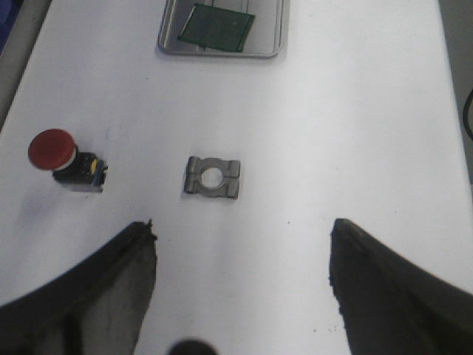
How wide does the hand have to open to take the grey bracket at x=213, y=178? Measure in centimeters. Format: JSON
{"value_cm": 5.2}
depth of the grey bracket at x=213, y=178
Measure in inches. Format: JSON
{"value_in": 14.2}
